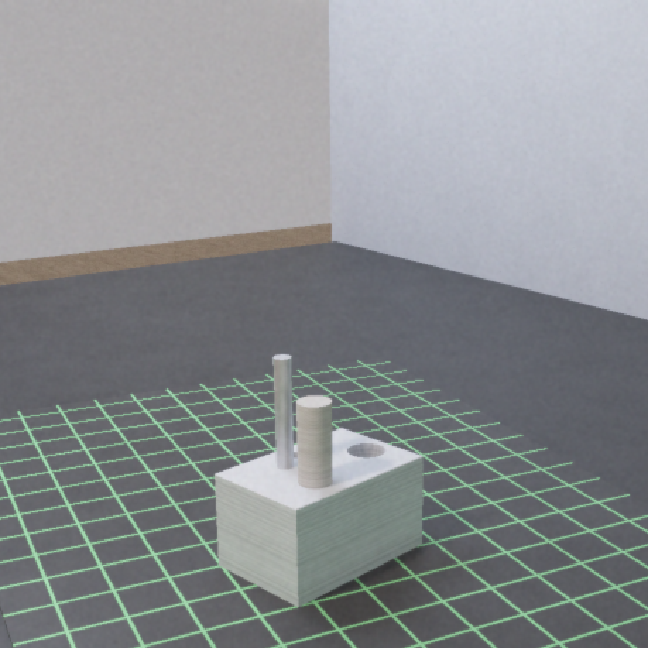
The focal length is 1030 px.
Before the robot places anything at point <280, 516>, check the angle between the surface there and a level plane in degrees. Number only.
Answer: 90
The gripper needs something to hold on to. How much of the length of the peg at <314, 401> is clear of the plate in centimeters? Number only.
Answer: 4.8
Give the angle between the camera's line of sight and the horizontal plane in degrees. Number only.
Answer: 15
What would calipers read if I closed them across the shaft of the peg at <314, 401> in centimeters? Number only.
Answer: 2.0
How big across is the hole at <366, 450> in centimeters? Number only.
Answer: 2.4
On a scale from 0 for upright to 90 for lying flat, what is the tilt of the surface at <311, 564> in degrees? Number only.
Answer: 0
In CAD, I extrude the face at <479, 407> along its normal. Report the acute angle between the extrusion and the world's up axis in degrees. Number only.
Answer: 5
